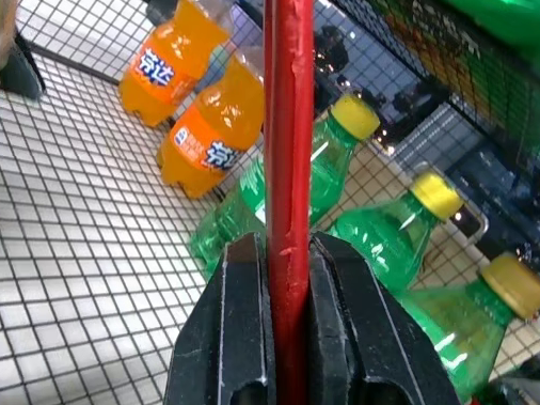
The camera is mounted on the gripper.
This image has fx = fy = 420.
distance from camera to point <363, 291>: 7.2 cm
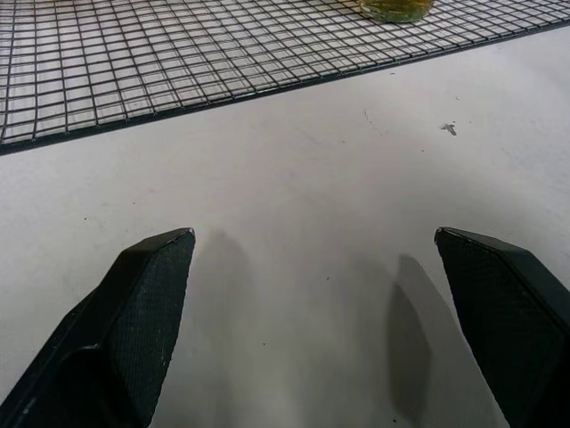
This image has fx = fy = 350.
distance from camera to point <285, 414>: 7.9 cm
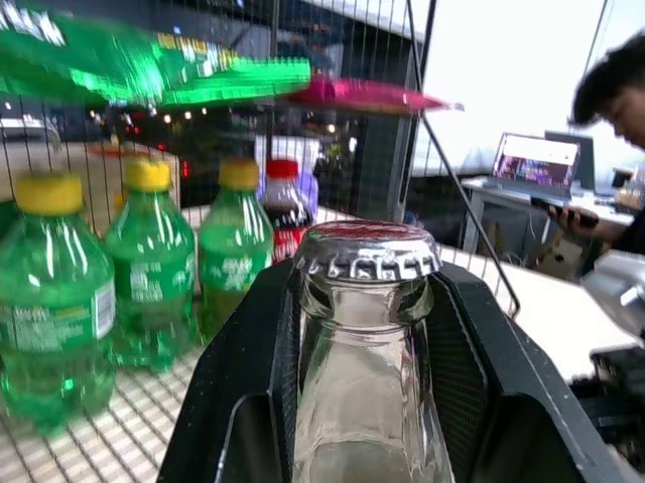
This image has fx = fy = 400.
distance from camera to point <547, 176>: 153.7 cm
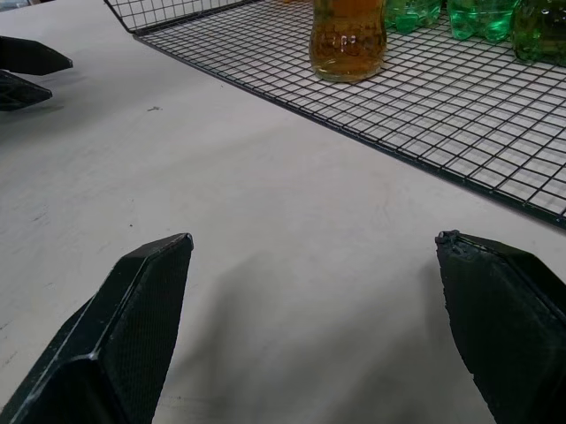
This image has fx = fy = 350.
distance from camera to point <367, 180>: 16.2 cm
